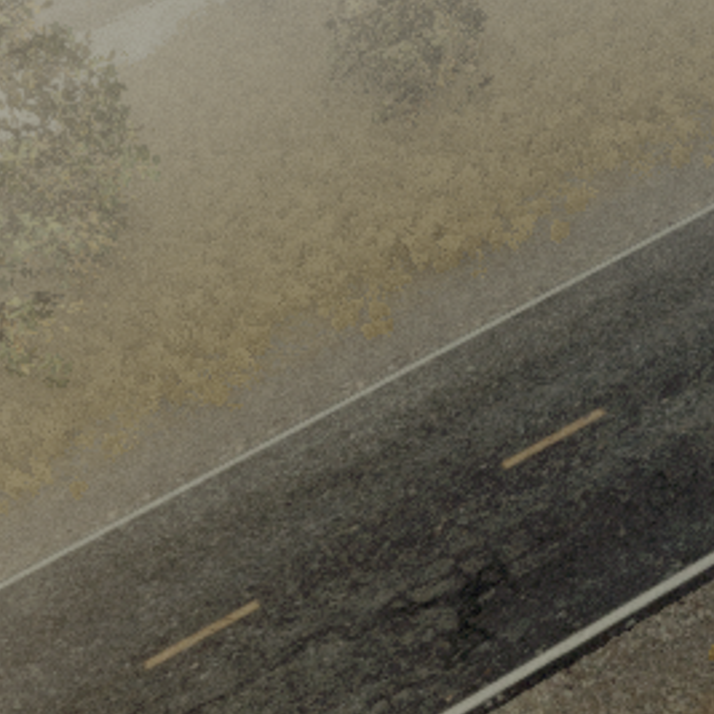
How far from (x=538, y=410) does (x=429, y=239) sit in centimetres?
673

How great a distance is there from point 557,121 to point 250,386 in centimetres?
1121

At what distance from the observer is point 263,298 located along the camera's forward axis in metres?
21.4

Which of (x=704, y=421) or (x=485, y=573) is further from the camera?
(x=704, y=421)

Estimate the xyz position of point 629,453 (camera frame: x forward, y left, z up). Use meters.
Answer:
(15.48, -4.92, -1.84)

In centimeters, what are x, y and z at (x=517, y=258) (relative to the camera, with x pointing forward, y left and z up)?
(2086, -372, 208)

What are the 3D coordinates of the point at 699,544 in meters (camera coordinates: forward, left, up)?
(13.86, -5.65, -3.15)

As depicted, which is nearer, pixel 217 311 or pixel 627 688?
pixel 627 688

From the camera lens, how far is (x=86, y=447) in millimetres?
19130

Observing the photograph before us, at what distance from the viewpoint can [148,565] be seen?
15.9 meters

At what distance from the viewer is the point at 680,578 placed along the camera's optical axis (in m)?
13.5

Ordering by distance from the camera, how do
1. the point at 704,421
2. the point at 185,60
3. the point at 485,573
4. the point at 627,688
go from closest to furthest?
the point at 627,688 → the point at 485,573 → the point at 704,421 → the point at 185,60

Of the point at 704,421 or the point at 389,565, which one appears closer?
the point at 389,565

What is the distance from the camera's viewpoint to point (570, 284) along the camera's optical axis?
1947cm

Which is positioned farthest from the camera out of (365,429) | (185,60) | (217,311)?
(185,60)

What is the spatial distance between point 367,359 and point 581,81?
11296 mm

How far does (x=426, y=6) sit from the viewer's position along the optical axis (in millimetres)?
25037

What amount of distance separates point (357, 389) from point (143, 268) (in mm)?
8646

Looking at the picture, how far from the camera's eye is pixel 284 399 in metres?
18.9

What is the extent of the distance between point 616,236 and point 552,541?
888cm

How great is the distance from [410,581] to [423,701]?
2252 mm

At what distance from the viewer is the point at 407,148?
2528 centimetres

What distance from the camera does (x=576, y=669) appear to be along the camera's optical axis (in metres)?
12.7
